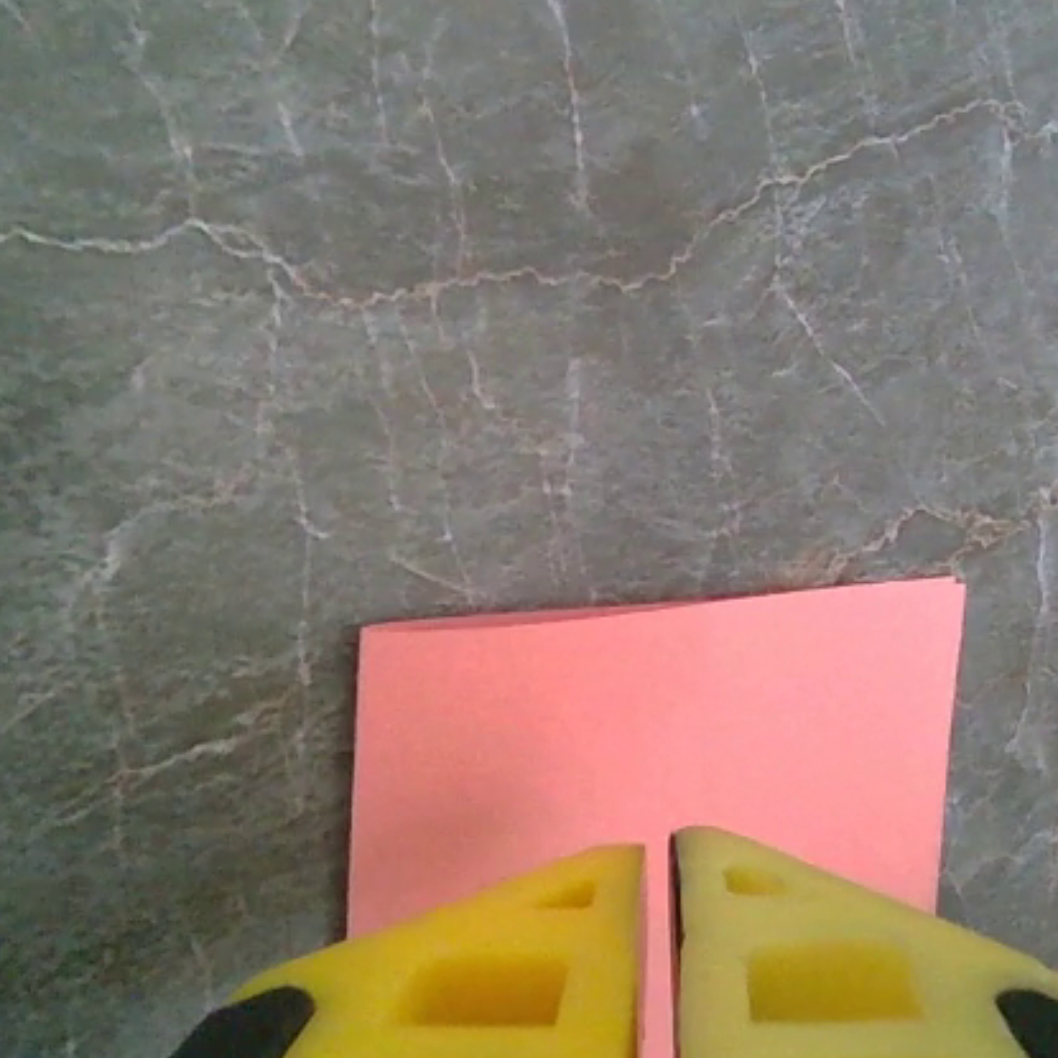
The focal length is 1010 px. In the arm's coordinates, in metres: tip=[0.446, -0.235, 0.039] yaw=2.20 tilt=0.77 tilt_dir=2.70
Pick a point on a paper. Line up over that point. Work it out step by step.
Paper: at (521, 740)
Spot straight below the gripper: (540, 816)
Error right in the picture ≈ -0.002 m
Error up in the picture ≈ 0.009 m
Picture right, in the arm's axes = (cos(yaw), sin(yaw)) = (cos(2.20), sin(2.20)) = (-0.589, 0.808)
Picture up, in the arm's axes = (-sin(yaw), cos(yaw)) = (-0.808, -0.589)
Move = error right * picture right + error up * picture up = -0.002 * (-0.589, 0.808) + 0.009 * (-0.808, -0.589) = (-0.006, -0.007) m
New position = tip + move = (0.446, -0.235) + (-0.006, -0.007) = (0.440, -0.242) m
Distance to move = sqrt((-0.006)^2 + (-0.007)^2) = 0.009 m
Lined up to begin with (within 0.02 m)? 0.009 < 0.02, so yes
